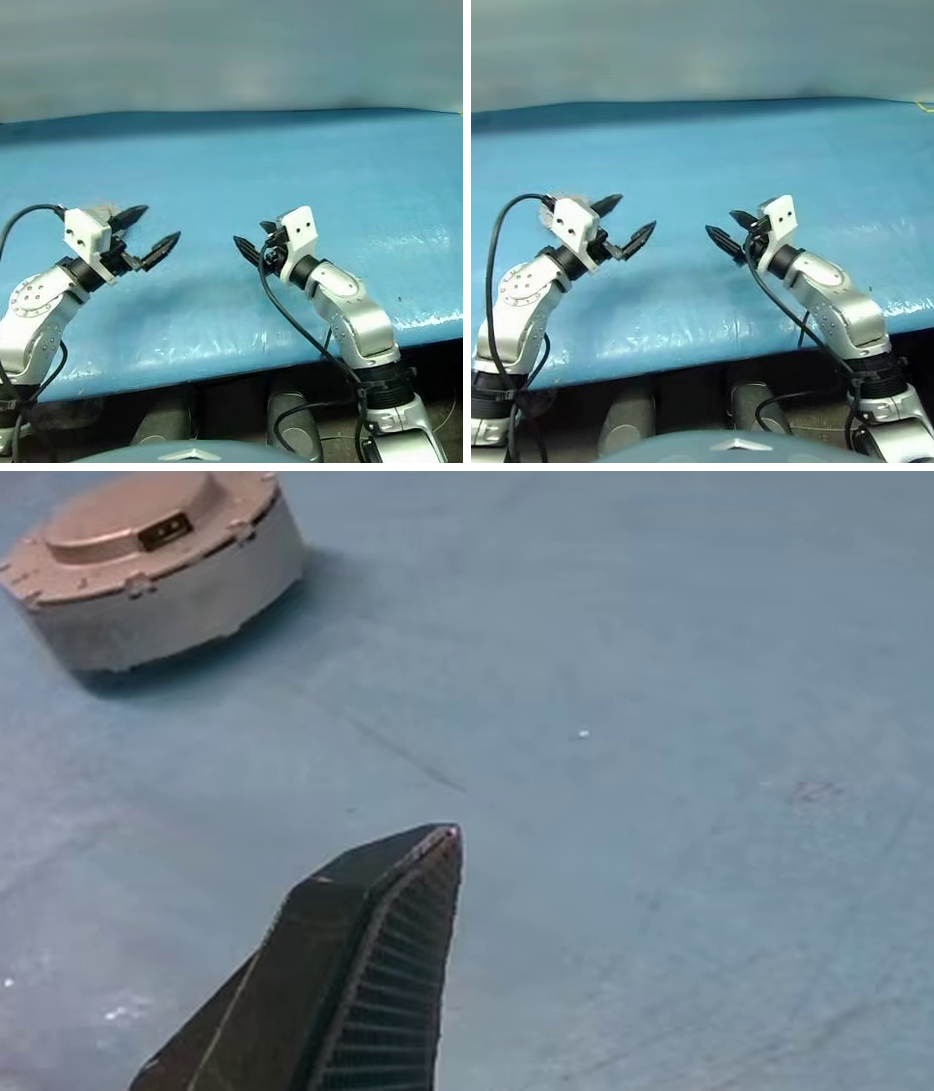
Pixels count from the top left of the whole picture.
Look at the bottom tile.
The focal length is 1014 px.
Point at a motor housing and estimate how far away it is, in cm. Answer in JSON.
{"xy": [152, 571], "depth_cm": 32.1}
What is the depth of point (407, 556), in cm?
38.7
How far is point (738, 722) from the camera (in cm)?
27.5
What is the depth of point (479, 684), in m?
0.311
